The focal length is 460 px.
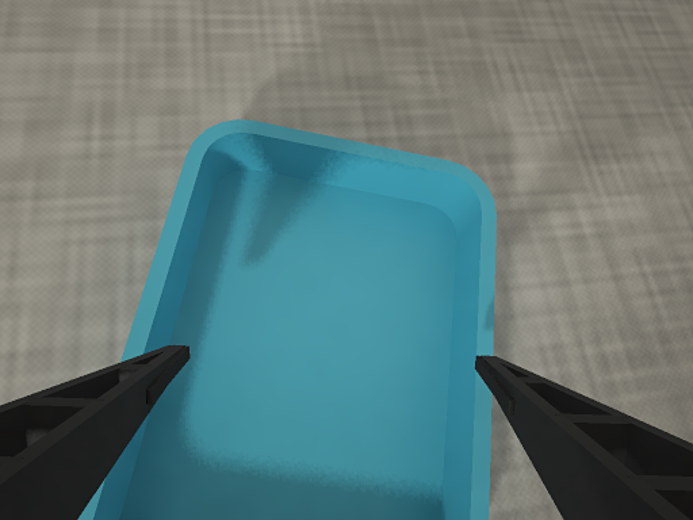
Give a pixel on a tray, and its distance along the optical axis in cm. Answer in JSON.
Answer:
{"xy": [314, 336], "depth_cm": 17.3}

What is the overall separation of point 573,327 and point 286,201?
0.431 feet

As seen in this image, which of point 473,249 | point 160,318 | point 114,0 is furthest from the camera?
point 114,0

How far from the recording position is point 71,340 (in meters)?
0.164

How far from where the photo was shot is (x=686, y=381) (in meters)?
0.191

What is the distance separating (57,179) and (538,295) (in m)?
0.204

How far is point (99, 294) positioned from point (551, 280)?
0.601 ft

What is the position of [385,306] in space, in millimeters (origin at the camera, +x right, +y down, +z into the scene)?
(15, 18, 181)

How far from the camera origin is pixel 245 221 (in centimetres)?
18.5

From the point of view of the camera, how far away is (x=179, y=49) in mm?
214

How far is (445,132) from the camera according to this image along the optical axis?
0.218 meters

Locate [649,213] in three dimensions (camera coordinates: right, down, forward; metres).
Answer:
(0.144, -0.022, 0.218)

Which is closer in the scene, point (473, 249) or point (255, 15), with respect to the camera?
point (473, 249)

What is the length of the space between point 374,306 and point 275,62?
5.00 inches

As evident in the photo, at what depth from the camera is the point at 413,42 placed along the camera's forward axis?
235mm

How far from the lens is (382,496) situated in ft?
0.516

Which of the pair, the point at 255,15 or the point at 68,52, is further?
the point at 255,15

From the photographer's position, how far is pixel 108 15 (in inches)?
8.45
